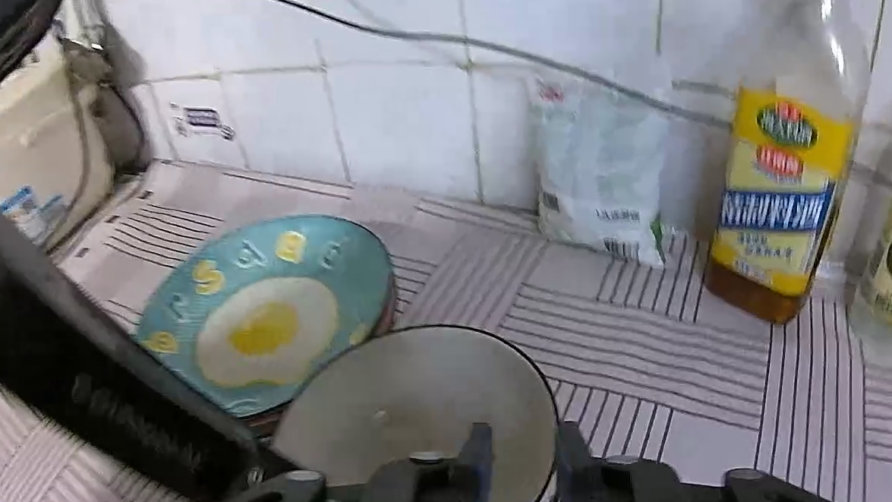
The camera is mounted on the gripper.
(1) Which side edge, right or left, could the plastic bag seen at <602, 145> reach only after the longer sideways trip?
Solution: Left
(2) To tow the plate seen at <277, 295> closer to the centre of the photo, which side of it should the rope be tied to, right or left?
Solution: Right
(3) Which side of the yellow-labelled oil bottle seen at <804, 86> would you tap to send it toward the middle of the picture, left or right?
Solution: Right
